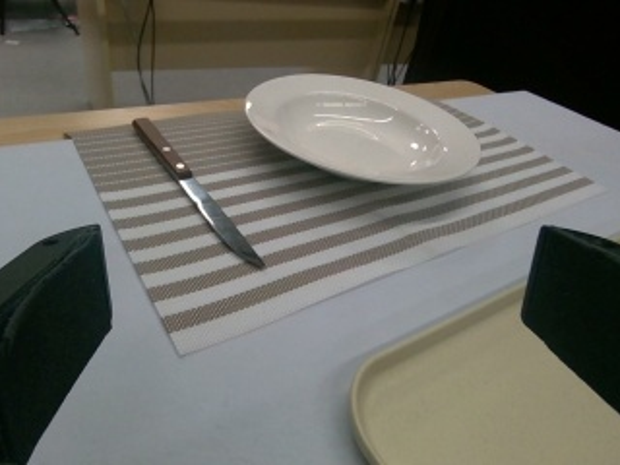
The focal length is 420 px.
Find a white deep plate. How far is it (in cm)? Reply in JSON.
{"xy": [363, 126], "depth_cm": 42.9}
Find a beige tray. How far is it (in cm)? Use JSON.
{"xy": [483, 398], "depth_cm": 20.9}
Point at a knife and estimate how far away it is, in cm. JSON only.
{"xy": [194, 190], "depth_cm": 31.5}
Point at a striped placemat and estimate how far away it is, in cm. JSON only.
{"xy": [326, 227], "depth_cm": 30.7}
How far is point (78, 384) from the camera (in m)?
0.189
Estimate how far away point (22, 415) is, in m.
0.061
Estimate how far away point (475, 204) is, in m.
0.363
